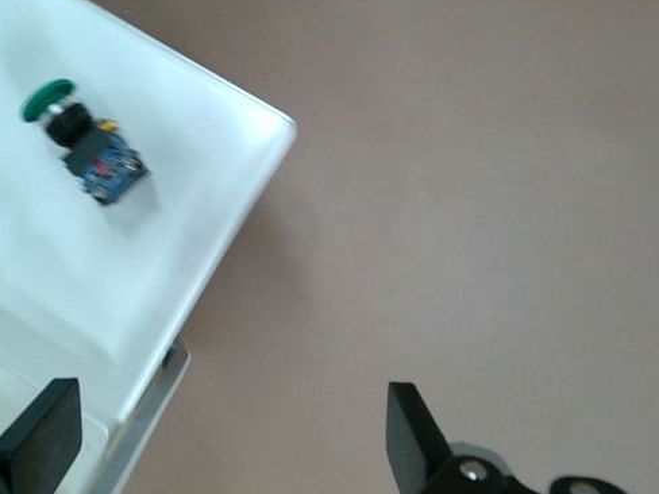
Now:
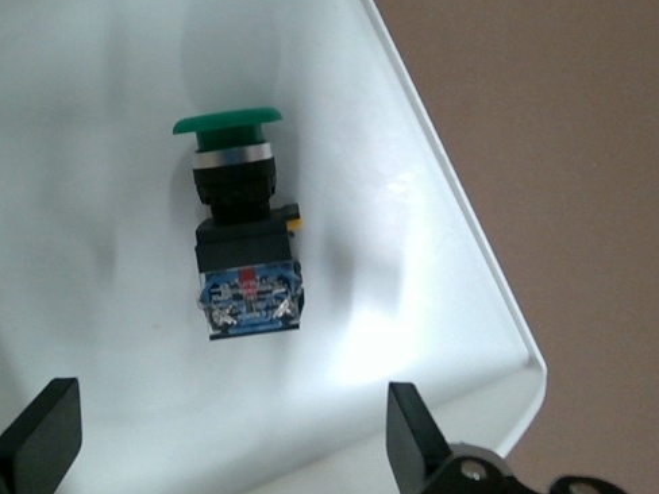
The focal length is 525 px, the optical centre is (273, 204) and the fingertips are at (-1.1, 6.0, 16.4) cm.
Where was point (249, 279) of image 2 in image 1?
[100, 165]
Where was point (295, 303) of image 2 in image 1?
[129, 161]
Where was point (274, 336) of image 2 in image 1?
[140, 185]
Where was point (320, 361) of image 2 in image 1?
[182, 182]
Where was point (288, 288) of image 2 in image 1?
[121, 156]
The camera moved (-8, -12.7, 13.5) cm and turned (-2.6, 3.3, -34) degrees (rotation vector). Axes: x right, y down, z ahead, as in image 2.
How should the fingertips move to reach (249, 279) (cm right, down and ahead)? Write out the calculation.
In image 1: (100, 165)
Lens distortion: small
Corrected for the turn = (100, 165) rotated by (2.6, -3.3, 34) degrees = (126, 40)
Shift in y = 40 - 279 = -239 px
Pixels from centre = 40 - 204 = -164 px
Depth = (focal length * move down - pixels from centre * move ahead) / shift = (525 * (-12.7) - (-164) * 13.5) / (-239) = (-6667.5 - (-2214)) / (-239) = -4453.5 / (-239) = 18.6 cm
Right of the camera = (x - centre x) * depth / focal length = (249 - 273) * 18.6 / 525 = -0.9 cm
Down from the camera = (y - centre y) * depth / focal length = (279 - 204) * 18.6 / 525 = 2.7 cm
From the fingertips = (right, down, depth) - fingertips = (-0.9, 2.7, 18.6) - (-1.1, 6.0, 16.4) = (0.2, -3.3, 2.2) cm
Between the fingers? no
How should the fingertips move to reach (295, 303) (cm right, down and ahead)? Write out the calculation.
In image 1: (129, 161)
Lens distortion: small
Corrected for the turn = (129, 161) rotated by (2.6, -3.3, 34) degrees = (154, 53)
Shift in y = 53 - 303 = -250 px
Pixels from centre = 53 - 204 = -151 px
Depth = (focal length * move down - pixels from centre * move ahead) / shift = (525 * (-12.7) - (-151) * 13.5) / (-250) = (-6667.5 - (-2038.5)) / (-250) = -4629 / (-250) = 18.5 cm
Right of the camera = (x - centre x) * depth / focal length = (295 - 273) * 18.5 / 525 = 0.8 cm
Down from the camera = (y - centre y) * depth / focal length = (303 - 204) * 18.5 / 525 = 3.5 cm
From the fingertips = (right, down, depth) - fingertips = (0.8, 3.5, 18.5) - (-1.1, 6.0, 16.4) = (1.9, -2.5, 2.1) cm
Between the fingers? no
